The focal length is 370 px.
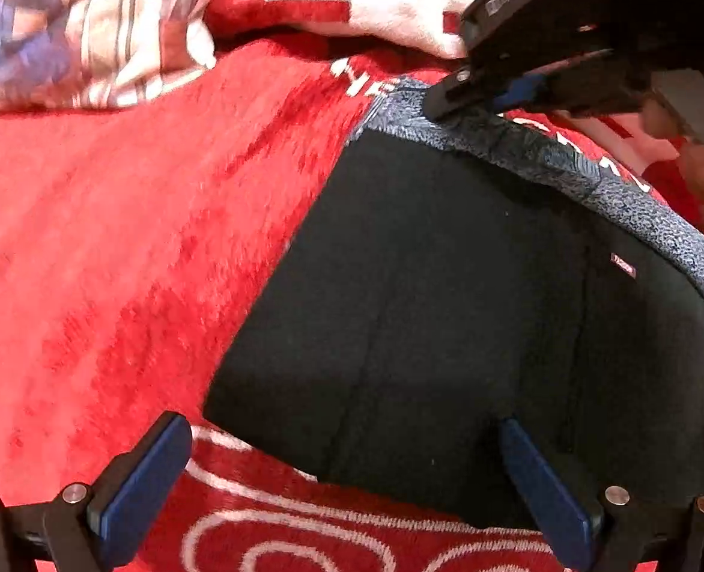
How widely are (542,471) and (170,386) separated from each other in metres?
0.137

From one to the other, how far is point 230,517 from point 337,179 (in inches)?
6.15

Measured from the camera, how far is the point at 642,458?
120 millimetres

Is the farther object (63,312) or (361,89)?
(361,89)

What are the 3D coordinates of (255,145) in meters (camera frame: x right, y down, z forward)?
(-0.051, -0.076, 0.185)

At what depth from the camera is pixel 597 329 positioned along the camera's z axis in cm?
14.7

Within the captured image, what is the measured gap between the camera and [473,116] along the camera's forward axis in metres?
0.190

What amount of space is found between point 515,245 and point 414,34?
0.171 m

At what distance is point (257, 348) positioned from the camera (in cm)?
13.5

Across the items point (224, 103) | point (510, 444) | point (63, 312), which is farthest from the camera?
point (224, 103)

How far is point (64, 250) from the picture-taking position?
16.0 centimetres

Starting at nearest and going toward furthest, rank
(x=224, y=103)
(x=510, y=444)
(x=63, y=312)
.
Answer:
(x=510, y=444), (x=63, y=312), (x=224, y=103)

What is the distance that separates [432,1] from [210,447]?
29.0 centimetres

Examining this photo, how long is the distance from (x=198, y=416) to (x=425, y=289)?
0.104 meters

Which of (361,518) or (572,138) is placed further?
(572,138)

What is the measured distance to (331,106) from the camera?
206 millimetres

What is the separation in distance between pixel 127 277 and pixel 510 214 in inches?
7.44

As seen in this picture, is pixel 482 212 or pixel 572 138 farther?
pixel 572 138

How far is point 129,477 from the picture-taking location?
2.74 inches

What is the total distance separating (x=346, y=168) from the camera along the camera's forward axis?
0.595 feet

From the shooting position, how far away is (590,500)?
0.199 feet

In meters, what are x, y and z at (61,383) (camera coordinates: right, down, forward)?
(-0.135, 0.044, 0.129)

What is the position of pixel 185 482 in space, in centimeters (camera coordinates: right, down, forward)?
(-6.2, 7.3, 11.4)
